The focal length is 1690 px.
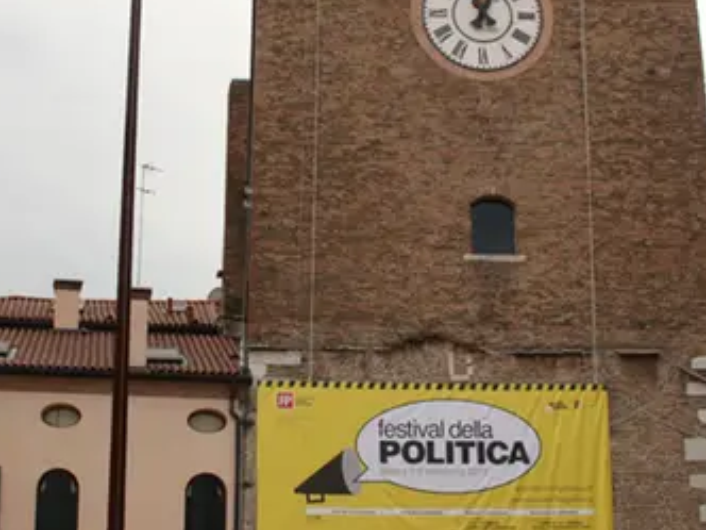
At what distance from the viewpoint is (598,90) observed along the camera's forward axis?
27199 mm

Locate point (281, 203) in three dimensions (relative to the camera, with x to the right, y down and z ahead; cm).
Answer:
(-111, -96, 2626)

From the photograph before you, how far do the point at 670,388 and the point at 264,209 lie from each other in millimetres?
6739

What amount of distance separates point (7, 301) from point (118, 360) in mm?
15340

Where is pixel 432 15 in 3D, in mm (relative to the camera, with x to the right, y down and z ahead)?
(1292, -4034, 27357)

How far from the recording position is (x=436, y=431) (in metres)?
24.8

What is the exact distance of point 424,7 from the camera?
2736 centimetres

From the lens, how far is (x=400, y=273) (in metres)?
26.2

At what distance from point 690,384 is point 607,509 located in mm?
2547

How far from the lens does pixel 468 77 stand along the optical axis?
2719 centimetres

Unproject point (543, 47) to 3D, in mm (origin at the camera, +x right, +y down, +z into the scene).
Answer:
(3071, -3507, 27367)

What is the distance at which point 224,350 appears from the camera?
26.9 meters

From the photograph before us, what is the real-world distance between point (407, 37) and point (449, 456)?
6940mm

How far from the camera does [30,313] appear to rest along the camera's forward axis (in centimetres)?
2919

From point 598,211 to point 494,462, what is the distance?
14.9 ft

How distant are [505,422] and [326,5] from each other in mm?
7297

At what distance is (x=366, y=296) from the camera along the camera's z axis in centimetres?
2598

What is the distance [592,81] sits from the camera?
2722 cm
